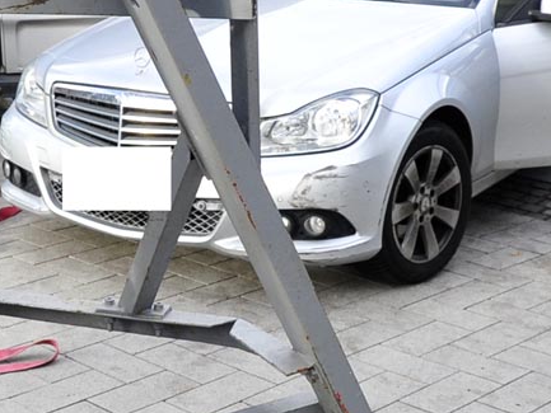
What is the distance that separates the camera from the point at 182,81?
228cm

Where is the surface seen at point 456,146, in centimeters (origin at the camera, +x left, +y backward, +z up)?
(-80, -575, 27)

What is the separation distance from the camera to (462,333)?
517 cm

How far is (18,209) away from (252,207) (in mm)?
4462

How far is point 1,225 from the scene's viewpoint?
255 inches

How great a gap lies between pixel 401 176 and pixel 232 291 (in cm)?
89

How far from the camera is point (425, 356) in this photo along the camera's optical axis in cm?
492

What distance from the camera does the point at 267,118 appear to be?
5247 mm

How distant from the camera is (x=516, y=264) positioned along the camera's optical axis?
6.01m

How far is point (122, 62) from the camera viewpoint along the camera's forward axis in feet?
18.7

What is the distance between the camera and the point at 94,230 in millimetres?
6013

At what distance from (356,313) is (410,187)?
610 mm

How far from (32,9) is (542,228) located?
433 cm

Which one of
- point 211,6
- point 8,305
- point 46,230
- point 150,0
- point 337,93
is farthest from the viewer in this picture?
point 46,230

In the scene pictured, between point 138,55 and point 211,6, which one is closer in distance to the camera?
point 211,6

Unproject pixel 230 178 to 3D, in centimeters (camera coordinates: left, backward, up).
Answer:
(8, -237, 5)

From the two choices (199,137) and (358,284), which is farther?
(358,284)

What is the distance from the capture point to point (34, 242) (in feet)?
20.4

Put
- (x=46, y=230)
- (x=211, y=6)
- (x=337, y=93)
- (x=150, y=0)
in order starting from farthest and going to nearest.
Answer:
(x=46, y=230), (x=337, y=93), (x=211, y=6), (x=150, y=0)

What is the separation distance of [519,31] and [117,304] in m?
3.17

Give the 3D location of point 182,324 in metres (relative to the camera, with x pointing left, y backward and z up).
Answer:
(0.25, -3.43, -0.32)

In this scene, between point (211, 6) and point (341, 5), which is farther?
point (341, 5)

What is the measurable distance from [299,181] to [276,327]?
61 cm
